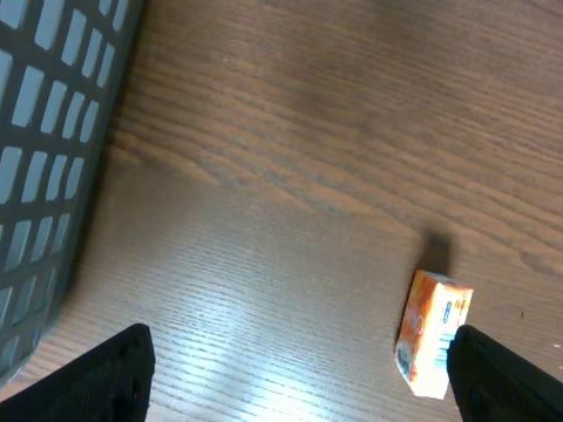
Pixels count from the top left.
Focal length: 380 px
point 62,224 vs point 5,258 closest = point 5,258
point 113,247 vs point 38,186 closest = point 38,186
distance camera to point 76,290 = 29.9 cm
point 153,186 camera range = 29.4 cm
